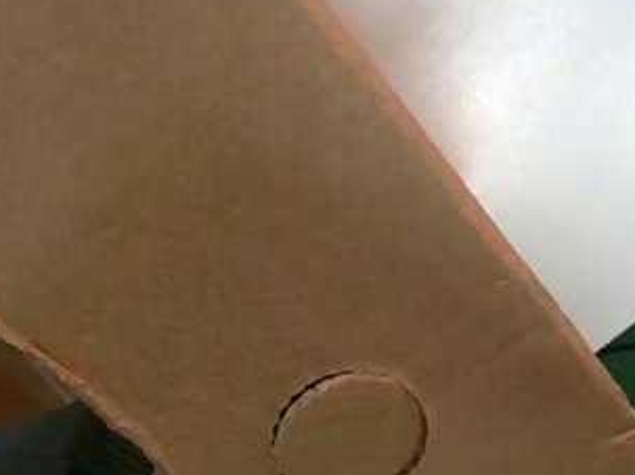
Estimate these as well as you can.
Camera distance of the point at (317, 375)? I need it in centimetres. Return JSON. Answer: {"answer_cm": 10.8}
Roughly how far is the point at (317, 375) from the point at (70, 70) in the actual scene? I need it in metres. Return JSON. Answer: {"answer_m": 0.044}
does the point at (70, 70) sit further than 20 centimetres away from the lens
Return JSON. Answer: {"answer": false}
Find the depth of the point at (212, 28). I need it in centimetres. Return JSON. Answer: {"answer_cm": 9.2}
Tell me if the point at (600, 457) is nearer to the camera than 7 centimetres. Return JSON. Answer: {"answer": false}
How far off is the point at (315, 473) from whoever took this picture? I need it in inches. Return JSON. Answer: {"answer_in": 4.4}
